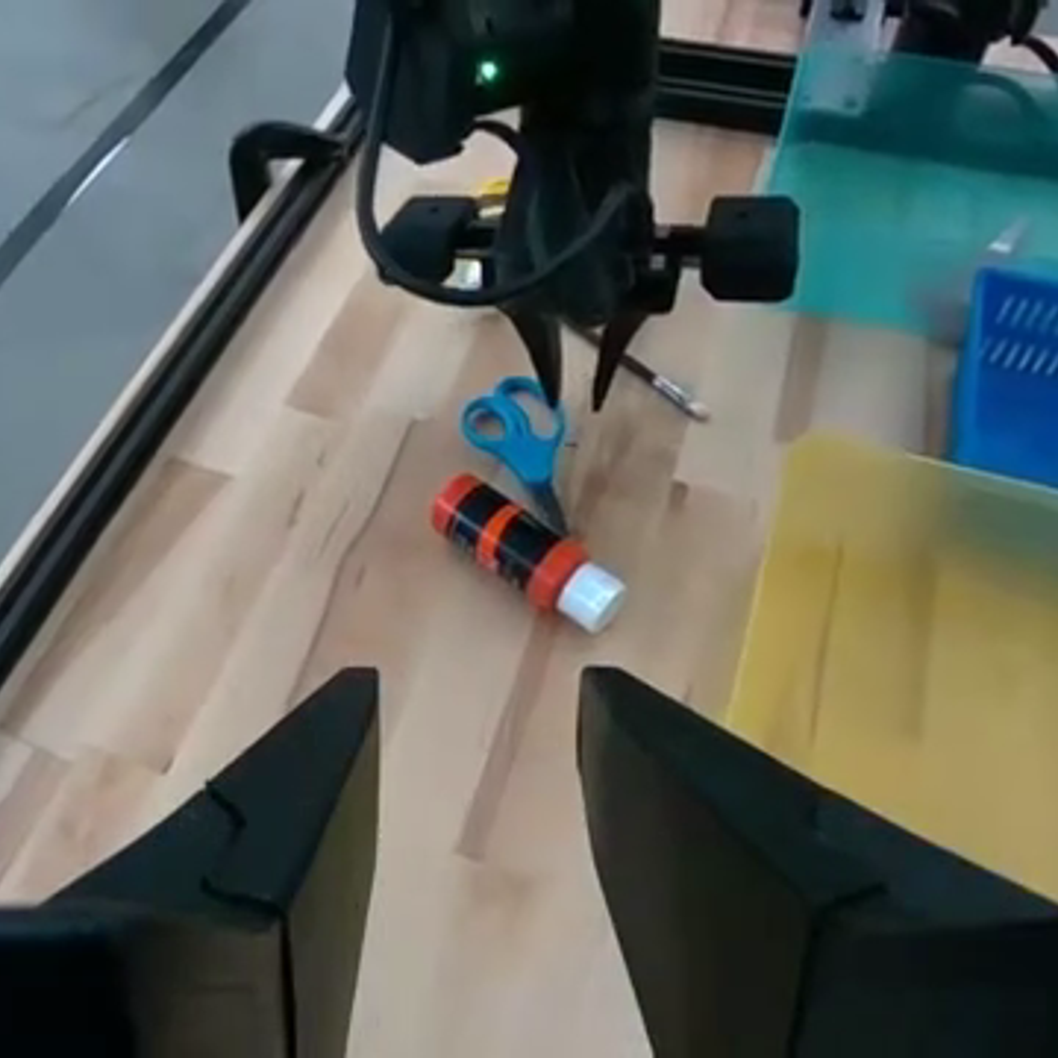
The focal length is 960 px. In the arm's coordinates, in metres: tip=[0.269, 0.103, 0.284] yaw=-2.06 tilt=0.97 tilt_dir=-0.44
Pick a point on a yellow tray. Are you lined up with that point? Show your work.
Yellow tray: at (1038, 656)
Going straight down, the gripper lands at: (484, 1054)
Offset right in the image: about 0.261 m
Offset up in the image: about 0.157 m
Image right, in the arm's axes = (cos(yaw), sin(yaw)) = (cos(-2.06), sin(-2.06)) = (-0.470, -0.883)
Image up, in the arm's axes = (-sin(yaw), cos(yaw)) = (0.883, -0.470)
Move = offset right * image right + offset up * image up = 0.261 * (-0.470, -0.883) + 0.157 * (0.883, -0.470) = (0.016, -0.304) m
New position = tip + move = (0.269, 0.103) + (0.016, -0.304) = (0.285, -0.201) m
Length of the move = sqrt(0.016^2 + (-0.304)^2) = 0.304 m
Lined up (within 0.02 m)? 0.304 >= 0.02, so no
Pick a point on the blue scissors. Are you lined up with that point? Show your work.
Blue scissors: at (495, 421)
Going straight down, the gripper lands at: (484, 1054)
Offset right in the image: about 0.023 m
Offset up in the image: about 0.312 m
Image right, in the arm's axes = (cos(yaw), sin(yaw)) = (cos(-2.06), sin(-2.06)) = (-0.470, -0.883)
Image up, in the arm's axes = (-sin(yaw), cos(yaw)) = (0.883, -0.470)
Move = offset right * image right + offset up * image up = 0.023 * (-0.470, -0.883) + 0.312 * (0.883, -0.470) = (0.265, -0.167) m
New position = tip + move = (0.269, 0.103) + (0.265, -0.167) = (0.534, -0.064) m
Length of the move = sqrt(0.265^2 + (-0.167)^2) = 0.313 m
Lined up (within 0.02 m)? 0.313 >= 0.02, so no
